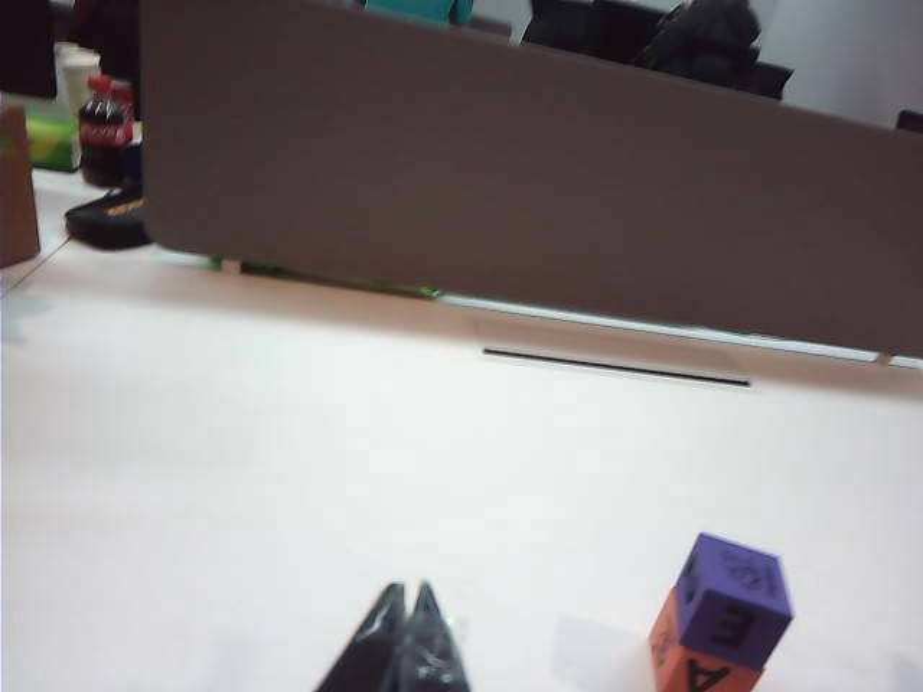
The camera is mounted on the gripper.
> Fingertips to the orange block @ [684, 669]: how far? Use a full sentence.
The gap from the gripper tips to the orange block @ [684, 669] is around 376 mm.
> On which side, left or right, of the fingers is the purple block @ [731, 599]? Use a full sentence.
Measured against the claw, the purple block @ [731, 599] lies right.
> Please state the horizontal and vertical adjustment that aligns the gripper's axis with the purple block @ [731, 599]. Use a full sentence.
In the end effector's frame, pointing the fingers straight at the purple block @ [731, 599] calls for a shift of 155 mm right and 228 mm down.
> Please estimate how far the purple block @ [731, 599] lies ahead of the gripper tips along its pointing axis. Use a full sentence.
The approach-axis offset between the TCP and the purple block @ [731, 599] is 196 mm.
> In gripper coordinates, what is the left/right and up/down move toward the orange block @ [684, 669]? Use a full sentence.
To center the orange block @ [684, 669] on the tool axis, the gripper moves 137 mm right and 291 mm down.
